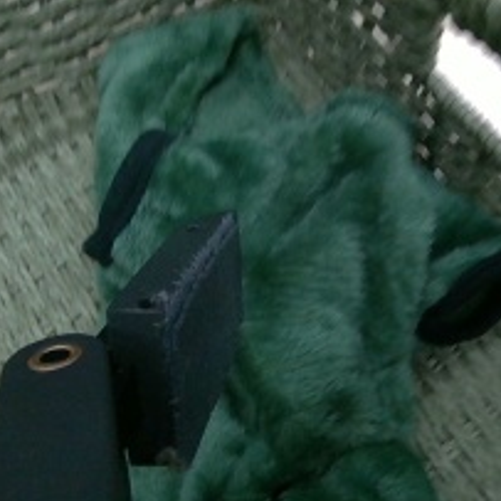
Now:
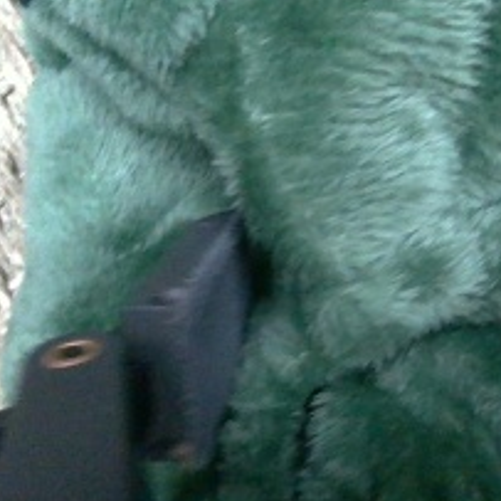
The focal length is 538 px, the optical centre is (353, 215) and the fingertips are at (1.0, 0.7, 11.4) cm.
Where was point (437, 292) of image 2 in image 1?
[349, 417]
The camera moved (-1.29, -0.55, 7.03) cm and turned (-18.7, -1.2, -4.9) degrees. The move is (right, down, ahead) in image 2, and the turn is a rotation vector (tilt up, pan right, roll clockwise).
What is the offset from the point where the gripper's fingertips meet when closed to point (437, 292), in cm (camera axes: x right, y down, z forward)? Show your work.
Match in image 1: (349, 417)
Lens distortion: small
With the camera's turn undone = (349, 417) rotated by (18.7, 1.2, 4.9) degrees = (351, 232)
Disparity in x = 351 − 437 = -86 px
Pixels from centre = 351 − 353 = -2 px
Depth = (focal length × move right − pixels from centre × move ahead) ÷ disparity = (538 × (-1.29) − (-2) × 7.03) ÷ (-86) = (-694.02 − (-14.06)) ÷ (-86) = -679.96 ÷ (-86) = 7.9 cm
Right of the camera = (x − centre x) × depth ÷ focal length = (437 − 353) × 7.9 ÷ 538 = 1.2 cm
Down from the camera = (y − centre y) × depth ÷ focal length = (292 − 215) × 7.9 ÷ 538 = 1.1 cm
From the fingertips = (right, down, depth) − fingertips = (1.2, 1.1, 7.9) − (1.0, 0.7, 11.4) = (0.2, 0.4, -3.5) cm
Between the fingers? maybe
